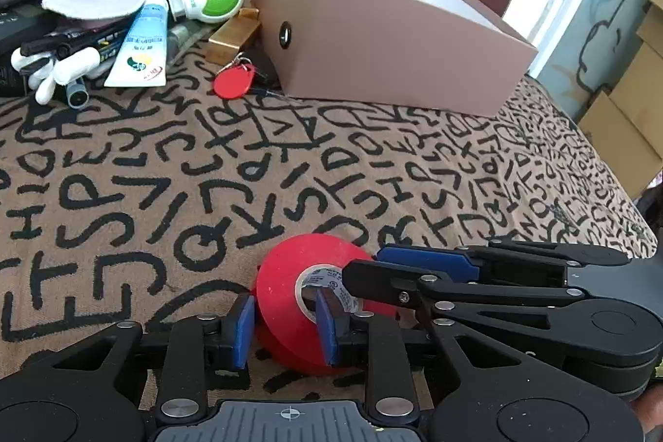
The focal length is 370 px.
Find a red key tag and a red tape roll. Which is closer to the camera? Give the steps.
Red key tag: pixel (234, 79), depth: about 29.0 cm
Red tape roll: pixel (284, 298), depth: about 15.5 cm
Compare the depths: 15.5 < 29.0
Closer to the camera: red tape roll
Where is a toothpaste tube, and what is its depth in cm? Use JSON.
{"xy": [140, 48], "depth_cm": 25.9}
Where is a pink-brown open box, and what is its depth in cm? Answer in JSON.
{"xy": [379, 44], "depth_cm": 28.8}
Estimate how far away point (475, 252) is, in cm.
19.0
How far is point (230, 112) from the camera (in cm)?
27.5
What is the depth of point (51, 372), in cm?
6.3
